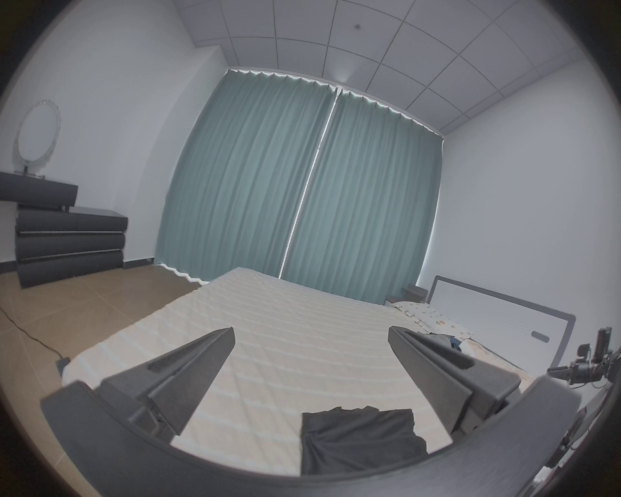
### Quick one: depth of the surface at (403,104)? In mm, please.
1618 mm

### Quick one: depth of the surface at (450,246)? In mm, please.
1537 mm

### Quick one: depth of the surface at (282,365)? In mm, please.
472 mm

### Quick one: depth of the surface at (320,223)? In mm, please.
1816 mm

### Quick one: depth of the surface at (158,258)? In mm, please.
1685 mm

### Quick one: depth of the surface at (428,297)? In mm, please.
1633 mm

